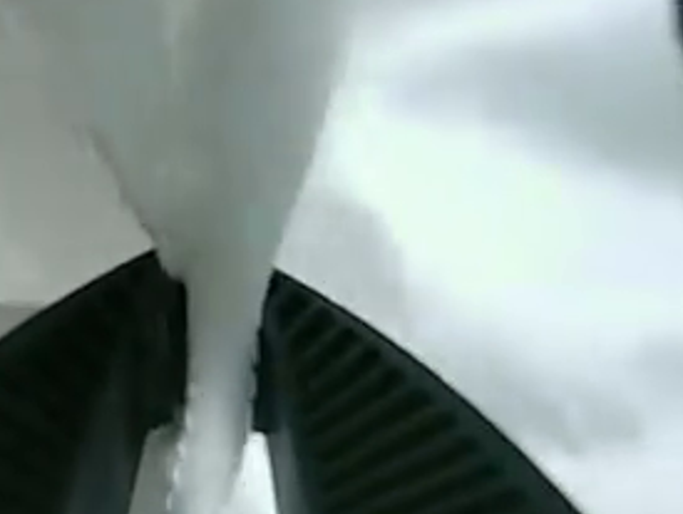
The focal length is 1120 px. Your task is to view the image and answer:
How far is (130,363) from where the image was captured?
0.113 meters

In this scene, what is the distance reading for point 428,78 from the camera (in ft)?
0.526

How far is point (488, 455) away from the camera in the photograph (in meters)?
0.101

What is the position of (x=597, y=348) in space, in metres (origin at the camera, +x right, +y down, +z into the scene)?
(0.043, 0.015, 0.195)

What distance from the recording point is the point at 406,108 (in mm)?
163

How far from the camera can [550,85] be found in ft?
0.539

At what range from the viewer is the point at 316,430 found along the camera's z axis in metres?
0.105

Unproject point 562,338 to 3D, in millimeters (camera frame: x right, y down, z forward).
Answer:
(37, 13, 193)

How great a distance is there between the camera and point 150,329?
0.390 ft

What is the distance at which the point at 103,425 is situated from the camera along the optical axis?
105 millimetres

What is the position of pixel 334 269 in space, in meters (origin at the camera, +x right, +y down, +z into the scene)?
(-0.001, 0.002, 0.175)

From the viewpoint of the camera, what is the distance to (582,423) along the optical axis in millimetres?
205
